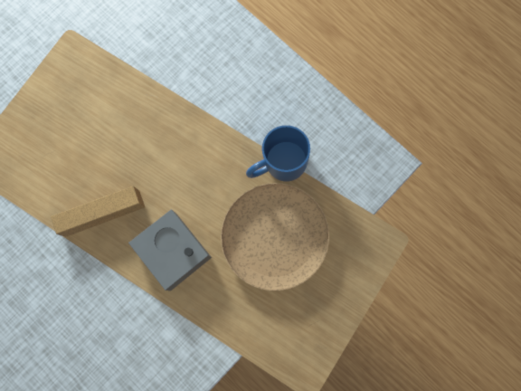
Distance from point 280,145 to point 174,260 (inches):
9.9
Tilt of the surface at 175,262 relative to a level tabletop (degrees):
0
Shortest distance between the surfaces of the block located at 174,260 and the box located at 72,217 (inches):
1.6
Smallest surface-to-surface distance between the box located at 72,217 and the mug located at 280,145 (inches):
6.7
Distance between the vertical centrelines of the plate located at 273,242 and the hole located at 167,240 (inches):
6.5
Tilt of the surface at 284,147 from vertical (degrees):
89
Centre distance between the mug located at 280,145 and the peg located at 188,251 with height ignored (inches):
8.4
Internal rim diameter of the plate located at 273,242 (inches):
6.5
